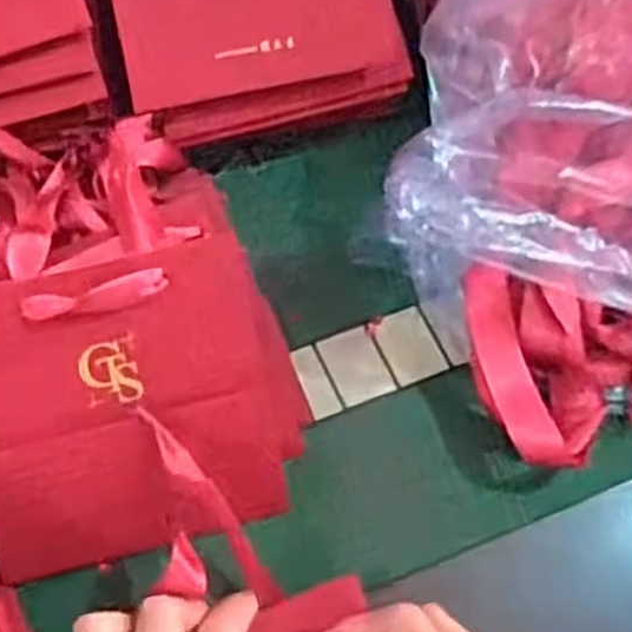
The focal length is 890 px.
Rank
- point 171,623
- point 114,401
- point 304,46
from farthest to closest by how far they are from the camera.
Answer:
point 304,46 > point 114,401 > point 171,623

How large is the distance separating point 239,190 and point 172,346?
0.443 ft

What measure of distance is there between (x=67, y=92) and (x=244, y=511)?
0.761 ft

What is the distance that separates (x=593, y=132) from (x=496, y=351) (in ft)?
0.375

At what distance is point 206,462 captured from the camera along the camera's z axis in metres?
0.412

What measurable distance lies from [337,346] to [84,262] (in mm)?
149

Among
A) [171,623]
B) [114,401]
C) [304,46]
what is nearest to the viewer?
[171,623]

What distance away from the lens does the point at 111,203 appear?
0.415 metres

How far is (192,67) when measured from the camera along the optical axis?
0.460 meters

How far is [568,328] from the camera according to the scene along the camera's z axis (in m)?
0.448

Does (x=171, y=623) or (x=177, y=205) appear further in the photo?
(x=177, y=205)

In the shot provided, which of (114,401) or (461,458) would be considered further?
(461,458)

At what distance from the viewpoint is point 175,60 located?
0.457 meters

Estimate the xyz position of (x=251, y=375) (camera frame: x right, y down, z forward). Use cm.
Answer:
(-3.1, 2.8, 41.8)

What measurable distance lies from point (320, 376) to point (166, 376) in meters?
0.095

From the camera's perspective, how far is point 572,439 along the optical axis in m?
0.458

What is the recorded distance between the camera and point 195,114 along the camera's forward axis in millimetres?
463

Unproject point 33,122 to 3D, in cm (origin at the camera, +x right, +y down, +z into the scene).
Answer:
(-14.8, -10.2, 44.7)

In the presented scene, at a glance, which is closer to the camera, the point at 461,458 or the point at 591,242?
the point at 591,242

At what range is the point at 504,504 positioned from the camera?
0.462 metres

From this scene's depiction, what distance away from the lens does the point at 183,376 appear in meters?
0.410

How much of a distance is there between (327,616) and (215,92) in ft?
0.867

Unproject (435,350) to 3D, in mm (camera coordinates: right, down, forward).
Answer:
(61, 18, 478)
